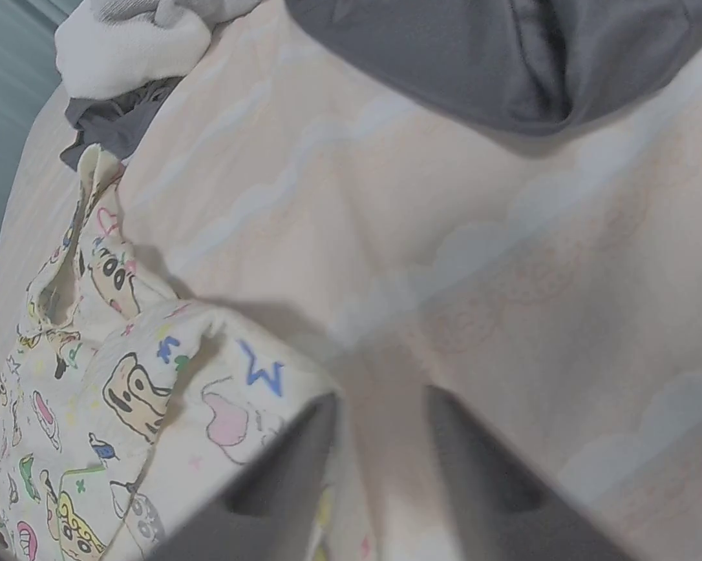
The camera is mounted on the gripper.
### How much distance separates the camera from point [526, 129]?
Maybe 0.085 m.

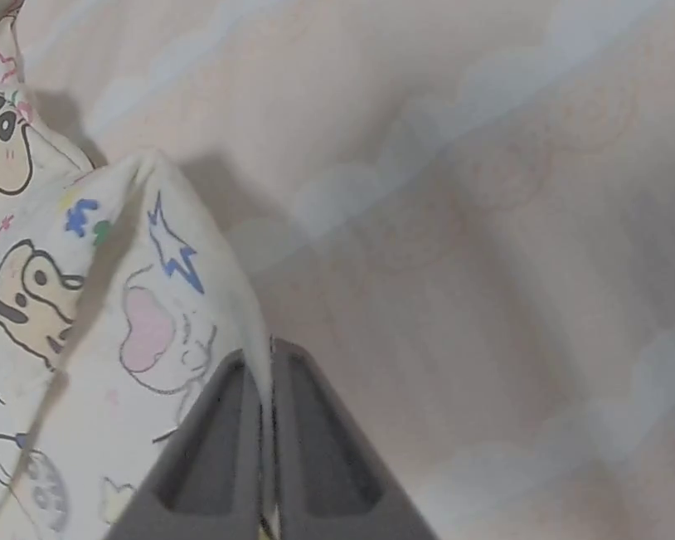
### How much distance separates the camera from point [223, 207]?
Maybe 0.124 m.

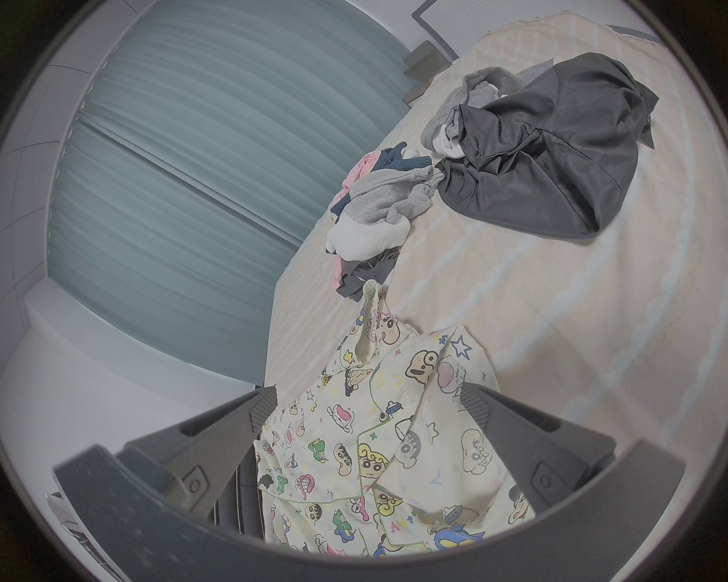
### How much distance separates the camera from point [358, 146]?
Maybe 1.181 m.

